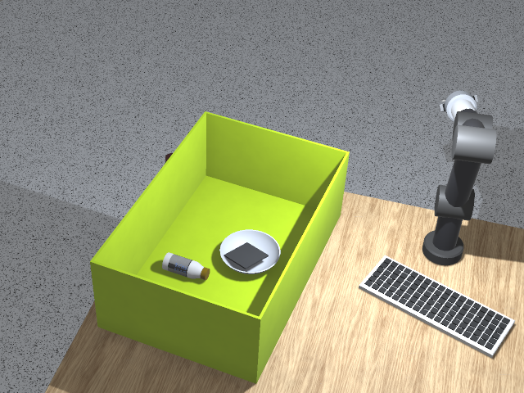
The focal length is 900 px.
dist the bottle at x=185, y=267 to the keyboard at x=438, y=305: 2 ft
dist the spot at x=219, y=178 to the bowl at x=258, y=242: 1 ft
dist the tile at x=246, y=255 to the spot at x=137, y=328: 1 ft
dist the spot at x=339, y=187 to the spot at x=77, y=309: 4 ft
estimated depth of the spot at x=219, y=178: 8 ft
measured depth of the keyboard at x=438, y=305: 7 ft
